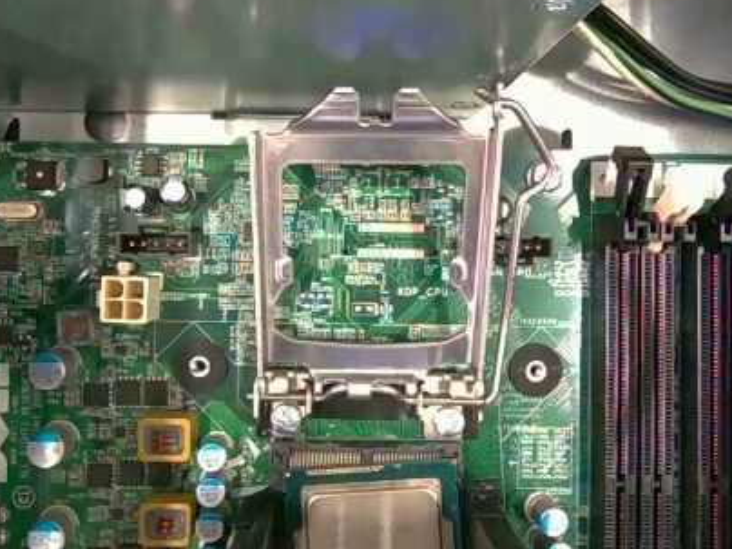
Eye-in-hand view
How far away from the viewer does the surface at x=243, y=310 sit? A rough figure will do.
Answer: About 16 cm
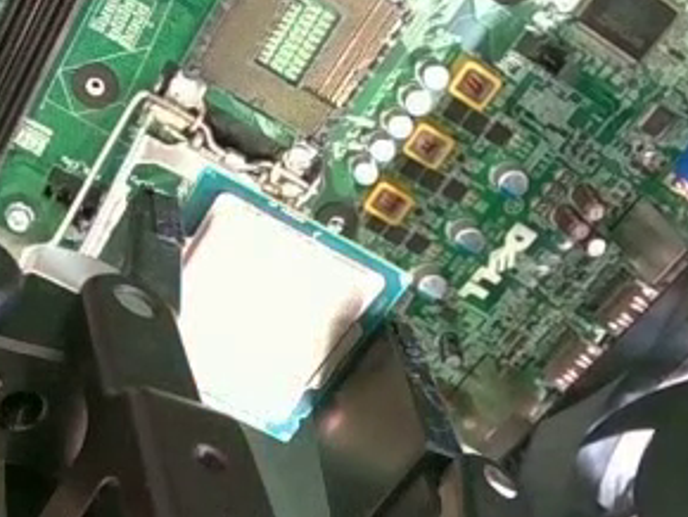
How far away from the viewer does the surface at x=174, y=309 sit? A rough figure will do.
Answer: About 12 cm
